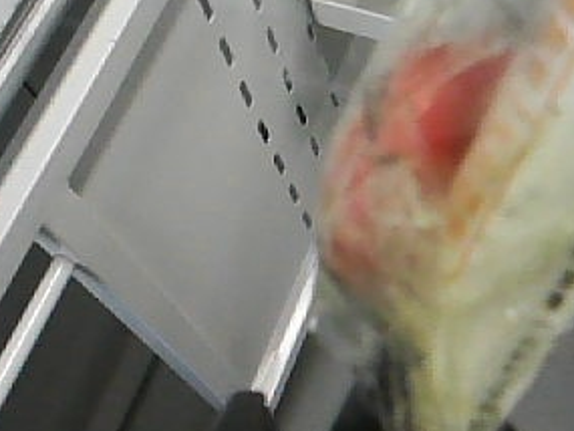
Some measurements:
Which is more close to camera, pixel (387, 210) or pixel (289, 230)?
Pretty sure it's pixel (387, 210).

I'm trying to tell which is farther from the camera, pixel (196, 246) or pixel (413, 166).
Looks like pixel (196, 246).

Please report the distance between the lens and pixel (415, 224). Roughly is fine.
Approximately 8 centimetres.

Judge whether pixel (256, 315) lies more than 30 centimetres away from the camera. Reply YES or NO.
YES

